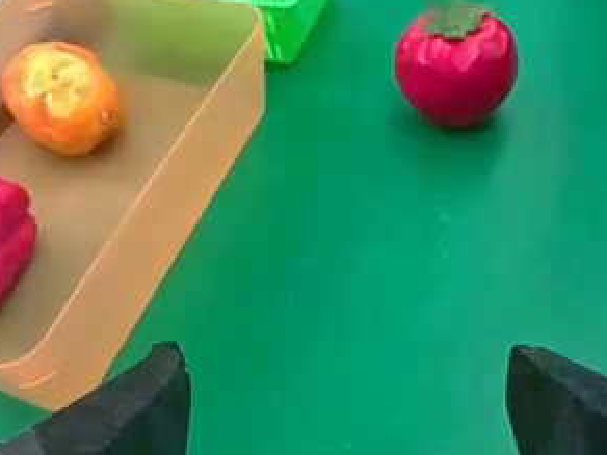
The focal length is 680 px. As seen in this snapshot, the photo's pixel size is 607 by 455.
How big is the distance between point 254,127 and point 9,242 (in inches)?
6.46

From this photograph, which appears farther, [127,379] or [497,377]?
[497,377]

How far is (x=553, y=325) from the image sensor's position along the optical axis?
32.6 centimetres

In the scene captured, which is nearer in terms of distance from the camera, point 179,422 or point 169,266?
point 179,422

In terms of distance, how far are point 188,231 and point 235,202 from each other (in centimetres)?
3.5

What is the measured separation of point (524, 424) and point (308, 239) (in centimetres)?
27.8

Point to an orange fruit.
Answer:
(63, 96)

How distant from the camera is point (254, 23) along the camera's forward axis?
0.404 m

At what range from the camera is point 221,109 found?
1.221 feet

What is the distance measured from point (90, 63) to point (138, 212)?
14.3cm

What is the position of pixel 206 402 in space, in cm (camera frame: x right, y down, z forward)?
(-4.7, 8.4, 32.1)

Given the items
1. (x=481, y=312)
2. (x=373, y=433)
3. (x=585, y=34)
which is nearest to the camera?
(x=373, y=433)

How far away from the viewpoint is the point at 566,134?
40.1 centimetres

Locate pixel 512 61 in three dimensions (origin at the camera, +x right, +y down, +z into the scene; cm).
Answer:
(11.6, -9.3, 38.2)

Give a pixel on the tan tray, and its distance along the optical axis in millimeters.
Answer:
(159, 217), 339 millimeters

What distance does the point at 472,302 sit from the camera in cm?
33.9

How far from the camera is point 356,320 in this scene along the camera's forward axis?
340 mm

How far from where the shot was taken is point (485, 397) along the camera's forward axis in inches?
12.11

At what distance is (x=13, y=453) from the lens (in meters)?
0.067
